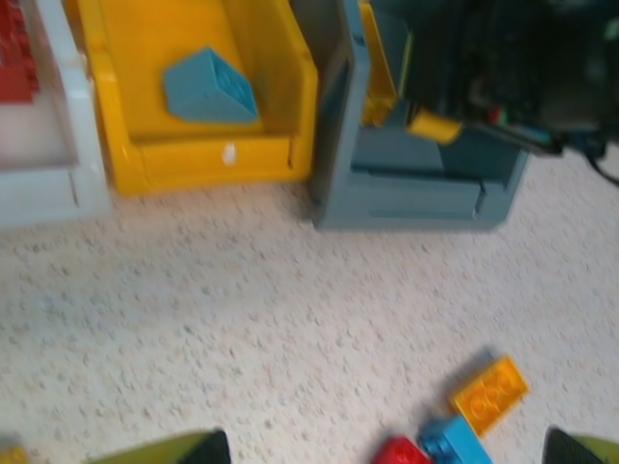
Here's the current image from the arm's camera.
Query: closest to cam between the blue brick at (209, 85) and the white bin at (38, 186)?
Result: Comparing how far the blue brick at (209, 85) and the white bin at (38, 186) are from the camera, the nearer is the white bin.
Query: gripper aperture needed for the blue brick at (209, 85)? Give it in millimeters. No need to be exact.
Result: Side to side, the width of the blue brick at (209, 85) is about 59 mm.
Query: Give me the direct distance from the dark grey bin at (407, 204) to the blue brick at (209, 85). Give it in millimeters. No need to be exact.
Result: The distance from the dark grey bin at (407, 204) to the blue brick at (209, 85) is 147 mm.
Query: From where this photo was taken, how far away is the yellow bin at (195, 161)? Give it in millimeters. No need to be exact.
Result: The yellow bin at (195, 161) has a depth from the camera of 285 mm.
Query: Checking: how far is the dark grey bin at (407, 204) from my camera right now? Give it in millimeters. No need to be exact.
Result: The depth of the dark grey bin at (407, 204) is 331 mm.
